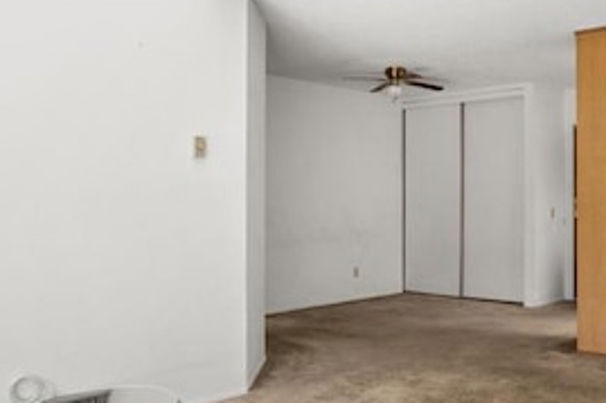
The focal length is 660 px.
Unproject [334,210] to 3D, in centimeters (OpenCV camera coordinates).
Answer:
(39, 10, 736)

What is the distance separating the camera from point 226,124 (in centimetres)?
406

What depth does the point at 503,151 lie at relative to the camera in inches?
276

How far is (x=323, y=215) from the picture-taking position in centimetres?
727

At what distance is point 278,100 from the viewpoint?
6892mm

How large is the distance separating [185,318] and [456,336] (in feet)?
7.96

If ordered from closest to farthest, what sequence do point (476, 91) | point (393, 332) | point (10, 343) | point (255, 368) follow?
point (10, 343), point (255, 368), point (393, 332), point (476, 91)

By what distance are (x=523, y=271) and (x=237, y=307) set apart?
3815 millimetres

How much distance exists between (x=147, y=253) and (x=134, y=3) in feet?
4.34

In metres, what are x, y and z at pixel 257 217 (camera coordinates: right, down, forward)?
(-0.26, 0.10, 4.48)

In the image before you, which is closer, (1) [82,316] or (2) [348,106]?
(1) [82,316]

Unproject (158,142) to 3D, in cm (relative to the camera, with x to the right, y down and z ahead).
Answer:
(-74, -32, 383)

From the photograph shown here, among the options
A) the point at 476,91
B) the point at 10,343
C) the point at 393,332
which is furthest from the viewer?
the point at 476,91

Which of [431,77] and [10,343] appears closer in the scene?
[10,343]

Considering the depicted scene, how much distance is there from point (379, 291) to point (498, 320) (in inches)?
79.0

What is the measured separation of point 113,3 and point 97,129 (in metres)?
0.66

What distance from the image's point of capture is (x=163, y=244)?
387 centimetres

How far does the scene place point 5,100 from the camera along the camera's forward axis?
3349 mm

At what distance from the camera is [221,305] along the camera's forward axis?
4.09 m

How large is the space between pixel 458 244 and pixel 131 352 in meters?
4.58

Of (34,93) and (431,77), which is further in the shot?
(431,77)

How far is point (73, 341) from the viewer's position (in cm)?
358

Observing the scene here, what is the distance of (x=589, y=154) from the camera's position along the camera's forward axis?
4.60 metres
